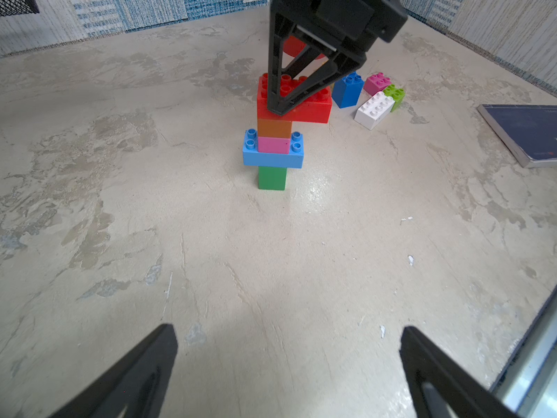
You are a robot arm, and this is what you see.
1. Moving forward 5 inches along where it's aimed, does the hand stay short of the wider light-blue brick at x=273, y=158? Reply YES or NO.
YES.
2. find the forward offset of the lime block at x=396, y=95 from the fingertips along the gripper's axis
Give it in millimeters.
The fingertips would draw even with the lime block at x=396, y=95 after a forward move of 345 millimeters.
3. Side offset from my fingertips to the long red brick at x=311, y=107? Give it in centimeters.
Taken left-right from the claw, the long red brick at x=311, y=107 is located 1.7 centimeters right.
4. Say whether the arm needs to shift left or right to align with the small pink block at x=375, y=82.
To line up with the small pink block at x=375, y=82, the gripper must shift right.
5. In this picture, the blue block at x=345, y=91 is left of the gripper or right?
To reach the blue block at x=345, y=91, the hand has to go right.
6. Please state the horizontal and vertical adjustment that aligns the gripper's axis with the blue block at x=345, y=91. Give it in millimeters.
To center the blue block at x=345, y=91 on the tool axis, the gripper moves 83 millimeters right and 69 millimeters up.
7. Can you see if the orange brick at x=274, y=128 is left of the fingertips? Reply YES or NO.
YES.
